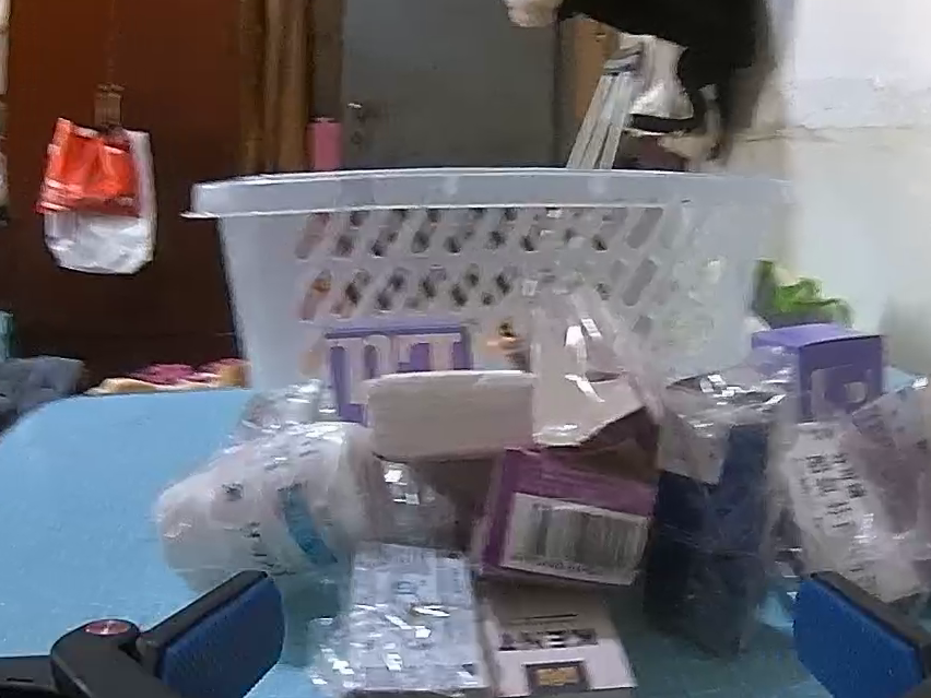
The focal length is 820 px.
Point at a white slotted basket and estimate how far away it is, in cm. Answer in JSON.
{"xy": [494, 263], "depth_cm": 35.0}
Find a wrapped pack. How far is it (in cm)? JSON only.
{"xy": [412, 657], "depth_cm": 17.3}
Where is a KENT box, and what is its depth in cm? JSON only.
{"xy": [560, 667], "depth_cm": 19.2}
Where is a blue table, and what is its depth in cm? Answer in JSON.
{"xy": [24, 536], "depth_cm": 28.1}
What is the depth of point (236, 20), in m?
2.156
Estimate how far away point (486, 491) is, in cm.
23.8
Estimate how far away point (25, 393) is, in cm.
125.3
